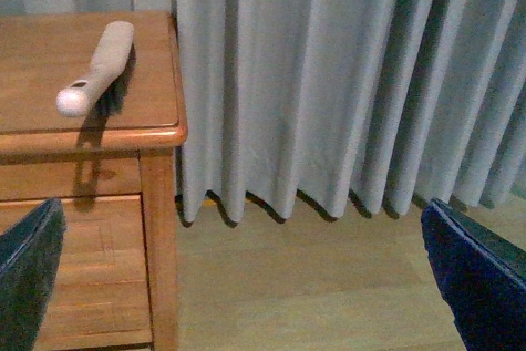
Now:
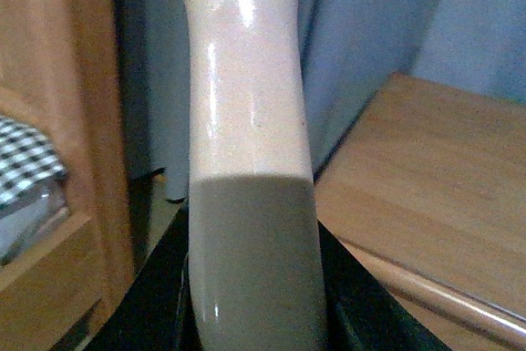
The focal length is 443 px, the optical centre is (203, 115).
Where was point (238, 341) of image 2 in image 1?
out of view
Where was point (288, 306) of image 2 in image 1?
moved
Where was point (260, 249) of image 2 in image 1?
moved
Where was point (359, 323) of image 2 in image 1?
on the gripper
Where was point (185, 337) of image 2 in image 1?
on the gripper
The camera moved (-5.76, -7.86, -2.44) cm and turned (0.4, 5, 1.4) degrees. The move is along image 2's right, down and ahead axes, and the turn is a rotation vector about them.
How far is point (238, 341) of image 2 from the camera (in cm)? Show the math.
Same point in image 1: out of view, so can't triangulate
Depth ≈ 6.6 cm
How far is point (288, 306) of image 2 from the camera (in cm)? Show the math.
Same point in image 1: it moved, so can't triangulate
Depth ≈ 6.7 cm
